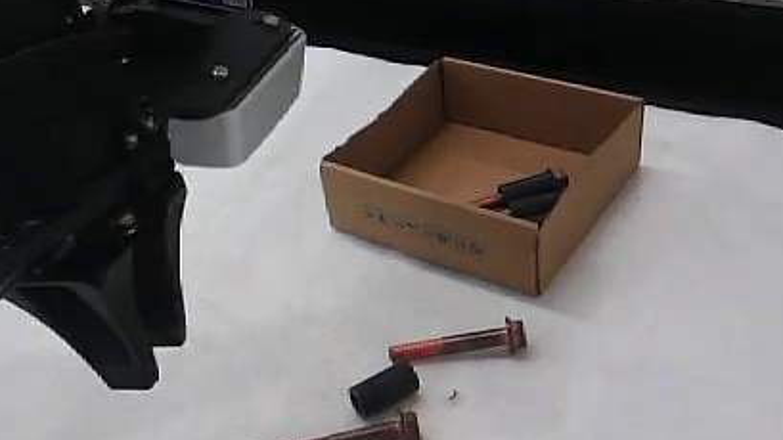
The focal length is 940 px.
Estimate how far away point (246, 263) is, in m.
0.59
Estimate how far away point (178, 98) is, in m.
0.31
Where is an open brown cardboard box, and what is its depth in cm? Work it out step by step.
Position in the image: (431, 228)
Edge pixels: (365, 127), (609, 205)
Size in the image = sqrt((609 - 365)^2 + (205 - 127)^2) = 256 px
Physical size: about 16.3 cm
Distance from the camera = focal length * physical size / size in the image = 940 * 16.3 / 256 = 59.9 cm
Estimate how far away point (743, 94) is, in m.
0.70
